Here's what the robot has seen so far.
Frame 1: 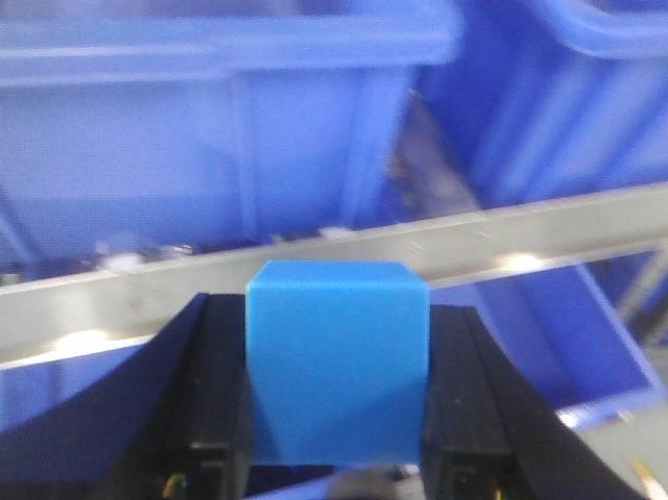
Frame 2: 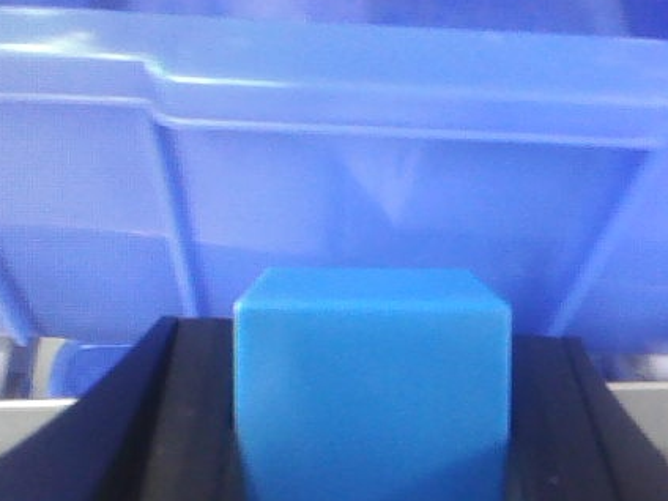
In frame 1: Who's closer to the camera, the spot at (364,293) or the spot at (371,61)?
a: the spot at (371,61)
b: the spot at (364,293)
b: the spot at (364,293)
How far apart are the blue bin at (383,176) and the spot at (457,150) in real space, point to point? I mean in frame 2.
2.3 cm
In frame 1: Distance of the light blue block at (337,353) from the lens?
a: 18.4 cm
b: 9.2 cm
b: 9.2 cm
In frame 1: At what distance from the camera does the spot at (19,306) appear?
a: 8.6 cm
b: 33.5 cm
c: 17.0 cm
b: 33.5 cm
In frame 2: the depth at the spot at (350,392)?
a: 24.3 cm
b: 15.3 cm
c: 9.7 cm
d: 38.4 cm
c: 9.7 cm
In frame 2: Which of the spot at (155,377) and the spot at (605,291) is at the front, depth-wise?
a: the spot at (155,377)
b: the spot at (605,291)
a: the spot at (155,377)
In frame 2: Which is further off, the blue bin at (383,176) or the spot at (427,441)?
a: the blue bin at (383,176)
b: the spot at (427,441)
a: the blue bin at (383,176)
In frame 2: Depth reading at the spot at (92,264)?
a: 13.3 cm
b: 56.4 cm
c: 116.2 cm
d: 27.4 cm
d: 27.4 cm
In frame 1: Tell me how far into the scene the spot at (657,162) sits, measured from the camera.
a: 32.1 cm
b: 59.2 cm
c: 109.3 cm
a: 32.1 cm
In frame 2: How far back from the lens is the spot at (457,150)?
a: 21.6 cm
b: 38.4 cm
a: 21.6 cm
